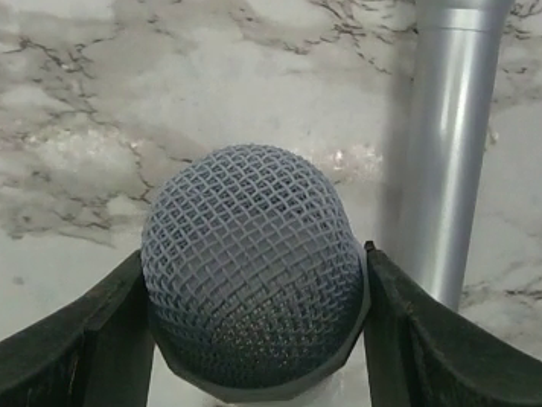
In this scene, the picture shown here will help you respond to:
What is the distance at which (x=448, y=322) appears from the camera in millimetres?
96

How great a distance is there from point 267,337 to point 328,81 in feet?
0.582

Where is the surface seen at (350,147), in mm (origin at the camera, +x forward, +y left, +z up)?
(283, -38, 27)

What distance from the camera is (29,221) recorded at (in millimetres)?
279

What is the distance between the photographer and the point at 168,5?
0.885 feet

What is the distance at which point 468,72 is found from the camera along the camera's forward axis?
24.5 cm

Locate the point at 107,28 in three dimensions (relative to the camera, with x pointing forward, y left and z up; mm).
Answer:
(270, 74, 79)

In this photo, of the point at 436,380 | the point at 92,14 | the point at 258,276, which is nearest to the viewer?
the point at 436,380

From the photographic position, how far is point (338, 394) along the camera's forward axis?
29.9 centimetres

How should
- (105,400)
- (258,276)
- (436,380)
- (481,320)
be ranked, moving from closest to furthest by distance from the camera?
(436,380) → (105,400) → (258,276) → (481,320)

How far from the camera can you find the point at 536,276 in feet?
0.972

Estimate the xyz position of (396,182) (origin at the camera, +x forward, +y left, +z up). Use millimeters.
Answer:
(287, -61, 10)

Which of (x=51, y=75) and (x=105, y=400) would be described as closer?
(x=105, y=400)

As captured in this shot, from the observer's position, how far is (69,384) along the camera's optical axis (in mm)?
86

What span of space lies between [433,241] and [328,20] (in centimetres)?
11.2

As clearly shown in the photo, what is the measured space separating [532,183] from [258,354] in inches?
8.44

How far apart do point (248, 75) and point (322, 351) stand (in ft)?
0.570

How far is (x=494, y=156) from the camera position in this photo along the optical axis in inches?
11.32

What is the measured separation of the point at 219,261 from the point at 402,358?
1.73 inches

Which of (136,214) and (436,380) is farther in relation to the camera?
(136,214)

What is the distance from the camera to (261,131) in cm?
28.0

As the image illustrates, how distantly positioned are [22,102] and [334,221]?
193 mm

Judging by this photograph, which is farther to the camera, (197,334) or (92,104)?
(92,104)
